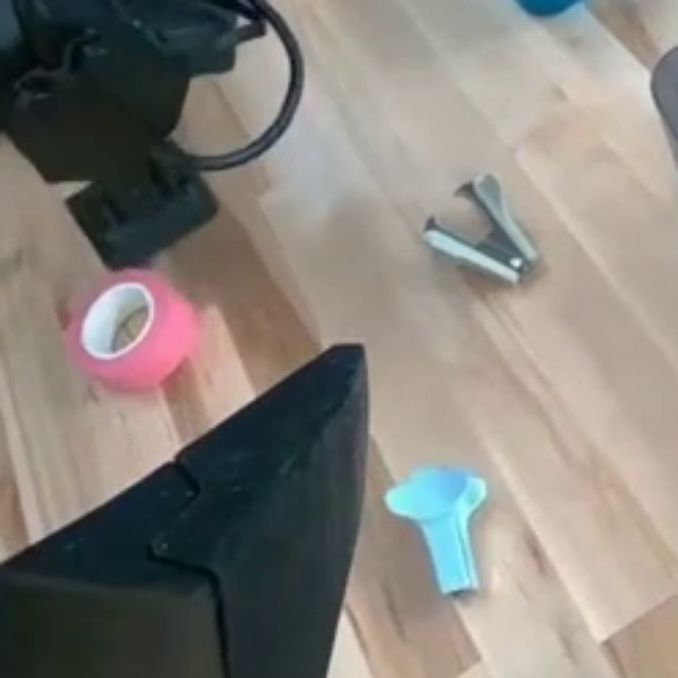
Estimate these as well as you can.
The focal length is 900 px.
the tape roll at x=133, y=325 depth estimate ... 0.485 metres
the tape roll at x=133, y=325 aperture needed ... 0.059 metres
